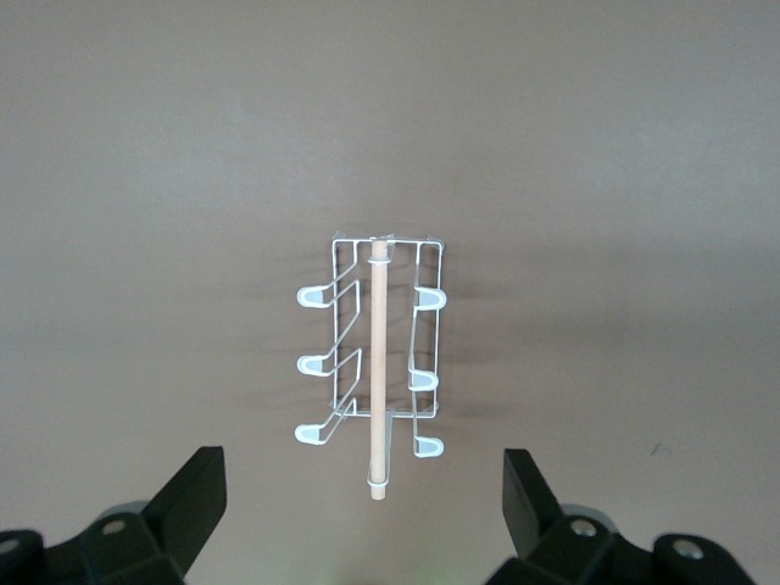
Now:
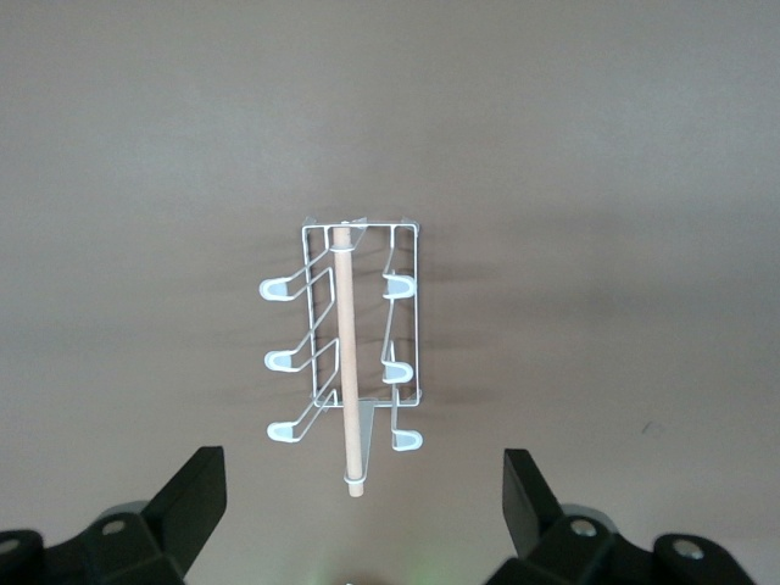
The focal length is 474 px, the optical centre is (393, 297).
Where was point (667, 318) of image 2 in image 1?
[678, 342]
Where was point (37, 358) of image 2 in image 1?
[71, 356]
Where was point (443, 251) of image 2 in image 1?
[465, 269]
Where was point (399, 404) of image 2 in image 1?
[416, 415]
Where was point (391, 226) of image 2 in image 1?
[418, 243]
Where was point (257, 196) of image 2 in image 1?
[292, 210]
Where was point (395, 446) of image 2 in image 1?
[417, 452]
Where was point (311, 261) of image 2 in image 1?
[340, 273]
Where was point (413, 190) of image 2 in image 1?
[440, 210]
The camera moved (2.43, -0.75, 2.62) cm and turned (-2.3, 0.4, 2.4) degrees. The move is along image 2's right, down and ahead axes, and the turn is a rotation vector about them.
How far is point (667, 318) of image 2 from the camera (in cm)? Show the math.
Match in image 1: (678, 342)
Lens distortion: small
With the camera's turn undone = (678, 342) rotated by (2.3, -0.4, -2.4) degrees = (674, 311)
Disparity in x = 674 - 667 = 7 px, too small to triangulate
Depth by eye ≈ 57.3 cm
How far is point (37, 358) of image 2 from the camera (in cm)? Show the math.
Match in image 1: (71, 356)
Lens distortion: small
With the camera's turn undone = (71, 356) rotated by (2.3, -0.4, -2.4) degrees = (70, 350)
Disparity in x = 70 - 37 = 33 px
Pixels from centre = 70 - 393 = -323 px
Depth = (focal length × move right - pixels from centre × move ahead) / disparity = (474 × 2.43 - (-323) × 2.62) / 33 = (1151.82 - (-846.26)) / 33 = 1998.08 / 33 = 60.5 cm
